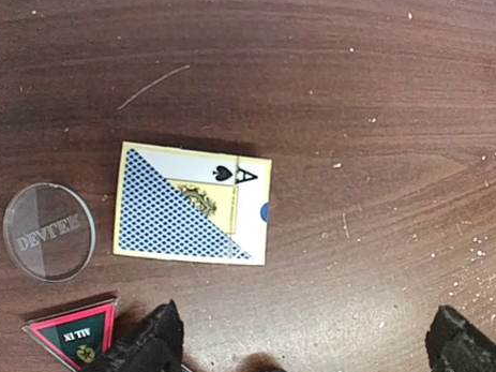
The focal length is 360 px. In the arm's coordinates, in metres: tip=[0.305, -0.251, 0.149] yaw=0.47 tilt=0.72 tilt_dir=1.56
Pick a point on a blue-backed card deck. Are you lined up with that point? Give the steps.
Blue-backed card deck: pixel (193, 202)
Spot straight below the gripper: (224, 262)
Error right in the picture ≈ -0.023 m
Error up in the picture ≈ 0.039 m
Picture right, in the arm's axes = (cos(yaw), sin(yaw)) = (cos(0.47), sin(0.47)) = (0.892, 0.453)
Picture up, in the arm's axes = (-sin(yaw), cos(yaw)) = (-0.453, 0.892)
Move = error right × picture right + error up × picture up = -0.023 × (0.892, 0.453) + 0.039 × (-0.453, 0.892) = (-0.038, 0.024) m
Target = tip + move = (0.305, -0.251) + (-0.038, 0.024) = (0.267, -0.227) m
Length of the move = √((-0.038)² + 0.024²) = 0.045 m
Lined up (within 0.02 m)? 0.045 ≥ 0.02, so no
